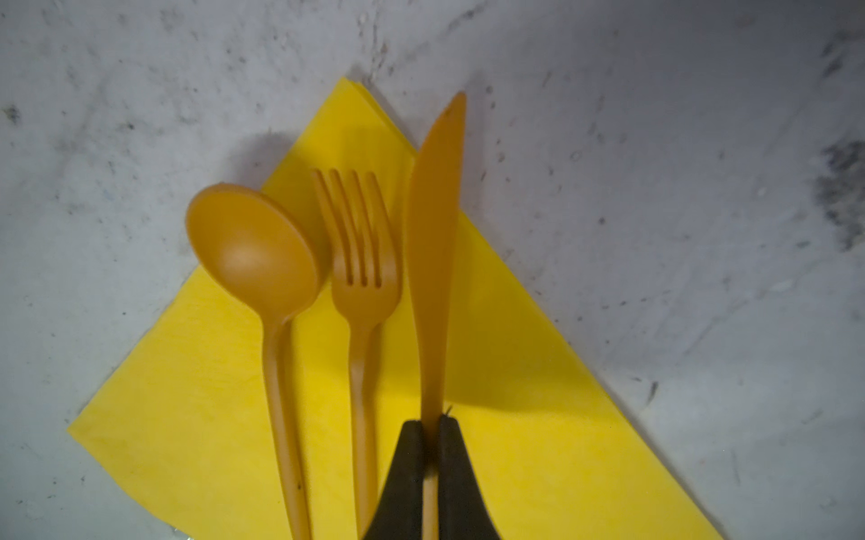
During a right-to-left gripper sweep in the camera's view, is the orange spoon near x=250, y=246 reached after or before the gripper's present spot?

After

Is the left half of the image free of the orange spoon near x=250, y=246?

No

